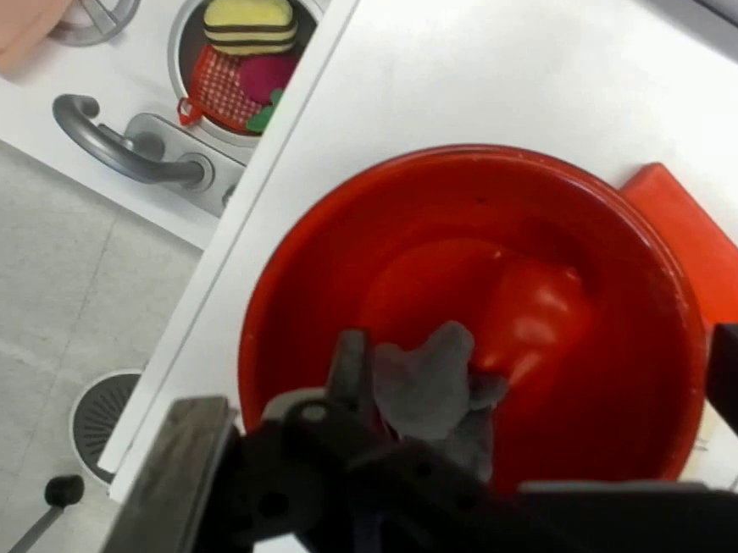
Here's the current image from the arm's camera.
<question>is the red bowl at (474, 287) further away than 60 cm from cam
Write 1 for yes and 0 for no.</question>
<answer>0</answer>
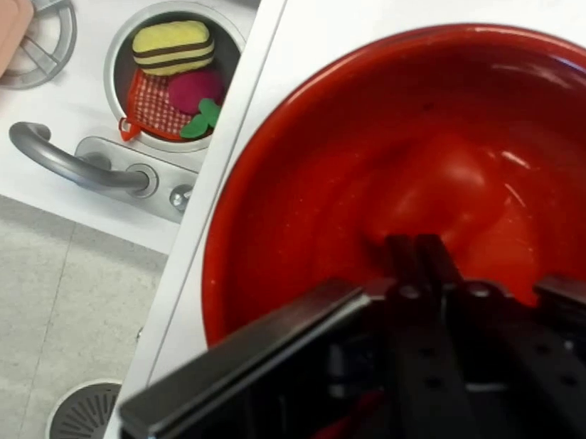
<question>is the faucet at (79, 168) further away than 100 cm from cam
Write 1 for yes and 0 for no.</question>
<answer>0</answer>
